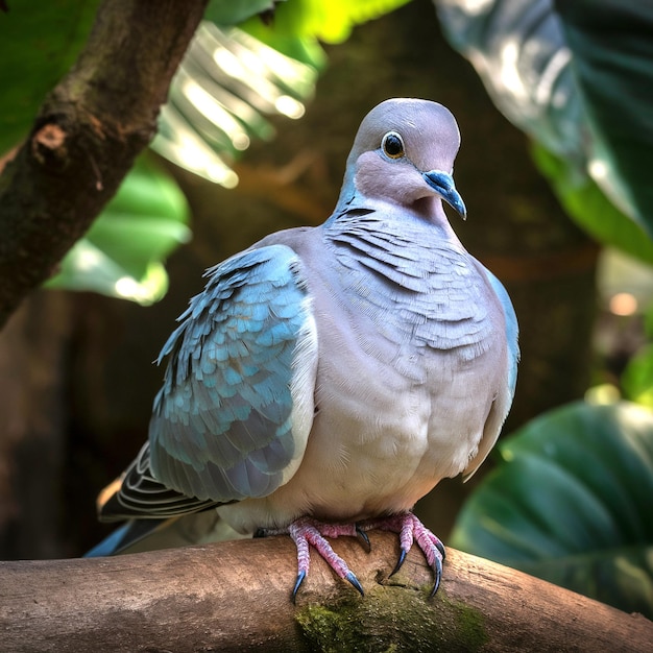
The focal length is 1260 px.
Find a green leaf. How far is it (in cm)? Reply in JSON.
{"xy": [573, 504], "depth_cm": 80.9}
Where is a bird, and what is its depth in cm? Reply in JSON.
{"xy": [335, 365], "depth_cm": 52.7}
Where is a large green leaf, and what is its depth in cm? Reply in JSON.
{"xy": [129, 240], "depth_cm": 81.5}
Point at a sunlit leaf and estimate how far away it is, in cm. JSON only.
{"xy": [227, 101], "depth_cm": 82.6}
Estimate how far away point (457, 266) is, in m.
0.54
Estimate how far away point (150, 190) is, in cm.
86.7
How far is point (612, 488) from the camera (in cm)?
81.1
